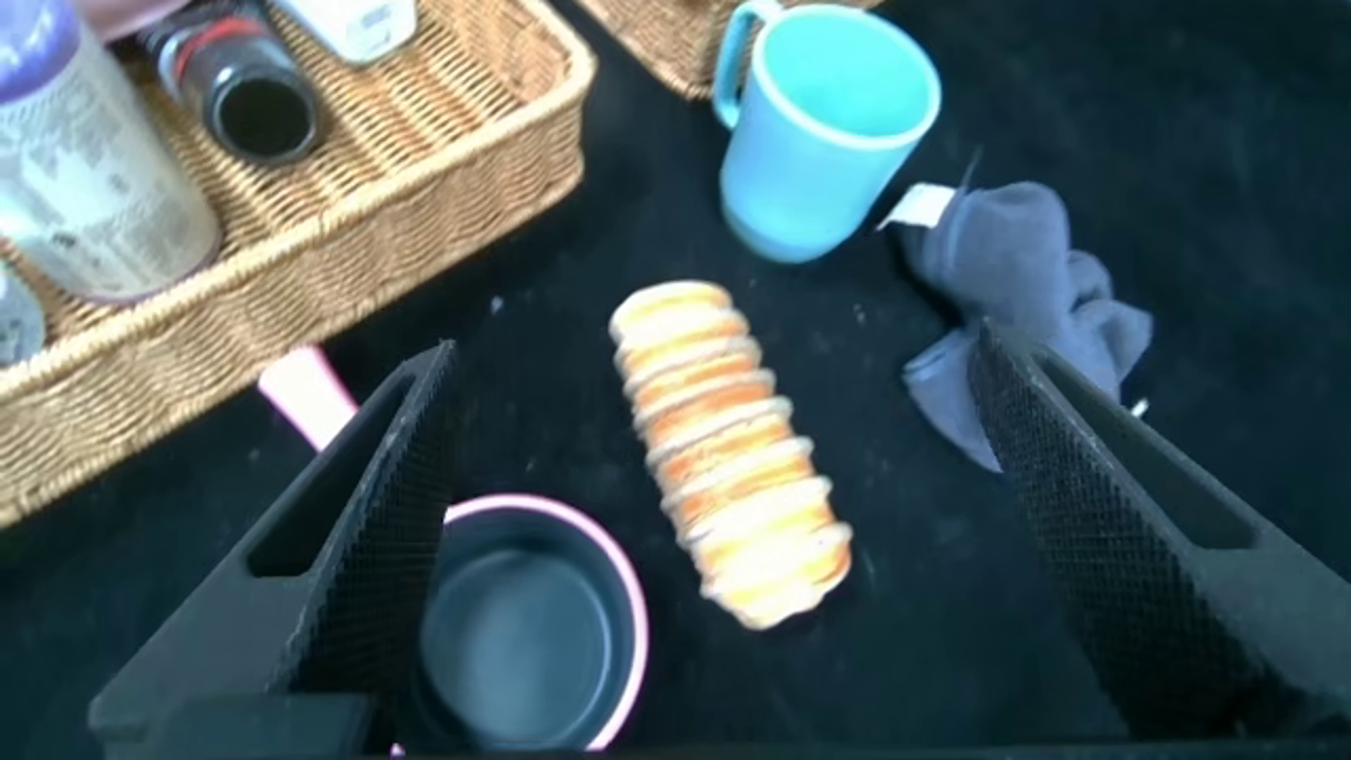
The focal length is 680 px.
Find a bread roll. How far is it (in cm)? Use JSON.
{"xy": [729, 454], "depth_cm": 26.2}
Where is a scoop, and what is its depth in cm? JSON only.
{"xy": [520, 644], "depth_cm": 25.2}
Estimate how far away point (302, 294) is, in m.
0.266
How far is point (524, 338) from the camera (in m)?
0.309
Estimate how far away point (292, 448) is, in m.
0.274
